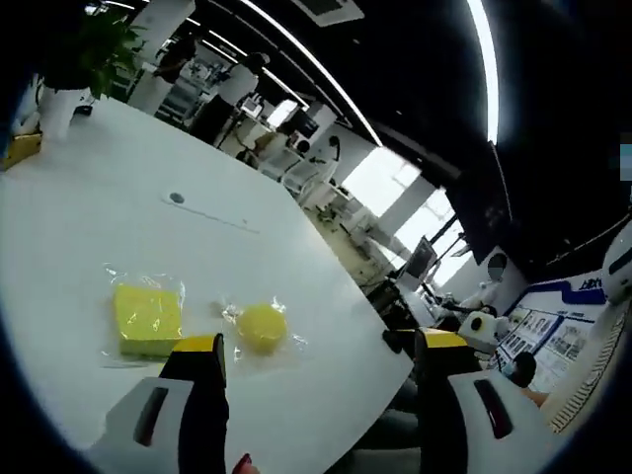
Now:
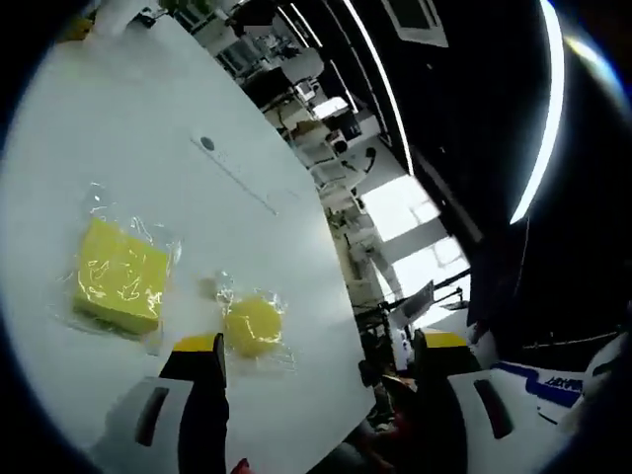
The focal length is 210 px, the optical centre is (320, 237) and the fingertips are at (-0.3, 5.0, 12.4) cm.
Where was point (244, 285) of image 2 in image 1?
[245, 300]
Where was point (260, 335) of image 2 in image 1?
[268, 334]
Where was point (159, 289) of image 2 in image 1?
[177, 318]
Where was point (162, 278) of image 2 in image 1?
[177, 311]
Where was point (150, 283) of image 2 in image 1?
[169, 316]
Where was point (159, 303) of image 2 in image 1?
[179, 326]
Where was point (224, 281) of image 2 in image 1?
[228, 301]
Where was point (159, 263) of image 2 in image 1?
[171, 301]
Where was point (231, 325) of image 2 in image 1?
[241, 332]
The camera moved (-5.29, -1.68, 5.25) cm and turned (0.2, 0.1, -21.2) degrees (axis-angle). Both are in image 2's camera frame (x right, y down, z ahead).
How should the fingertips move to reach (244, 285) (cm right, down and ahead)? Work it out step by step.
Same point in image 1: (245, 300)
Lens distortion: too large to triangulate
Depth ≈ 30.5 cm
Right of the camera ≈ -11.9 cm
Down from the camera ≈ 7.5 cm
From the fingertips = (right, down, depth) - fingertips = (-11.9, 7.5, 30.5) - (-0.3, 5.0, 12.4) = (-11.6, 2.5, 18.1) cm
Would closing now pinch that exact spot? no
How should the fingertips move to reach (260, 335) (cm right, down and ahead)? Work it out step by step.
Same point in image 1: (268, 334)
Lens distortion: too large to triangulate
Depth ≈ 23.5 cm
Right of the camera ≈ -7.5 cm
Down from the camera ≈ 12.3 cm
From the fingertips = (right, down, depth) - fingertips = (-7.5, 12.3, 23.5) - (-0.3, 5.0, 12.4) = (-7.2, 7.3, 11.1) cm
Would closing now pinch that exact spot? no
